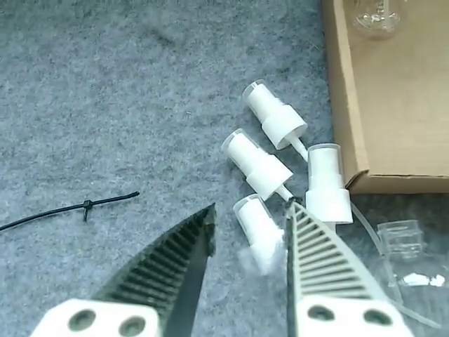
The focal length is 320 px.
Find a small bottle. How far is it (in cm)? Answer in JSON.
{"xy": [377, 19], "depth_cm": 21.2}
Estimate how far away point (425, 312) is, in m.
0.160
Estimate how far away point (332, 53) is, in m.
0.188
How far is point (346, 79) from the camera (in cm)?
16.0
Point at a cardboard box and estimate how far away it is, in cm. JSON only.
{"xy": [389, 84], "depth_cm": 19.8}
